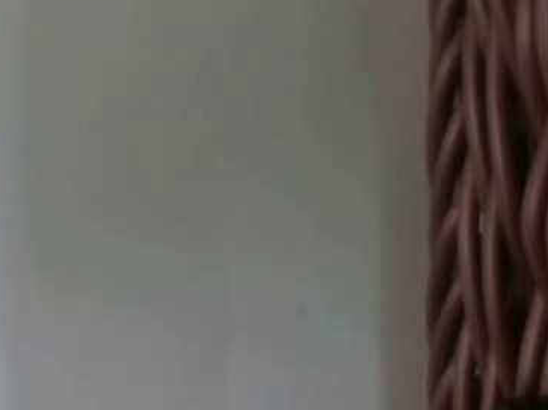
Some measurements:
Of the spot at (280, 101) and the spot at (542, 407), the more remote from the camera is the spot at (280, 101).
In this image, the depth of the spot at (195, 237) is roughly 183 millimeters.
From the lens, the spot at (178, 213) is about 181 millimeters away.
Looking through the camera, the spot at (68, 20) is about 167 millimeters away.
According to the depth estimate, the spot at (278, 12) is 186 millimeters from the camera.
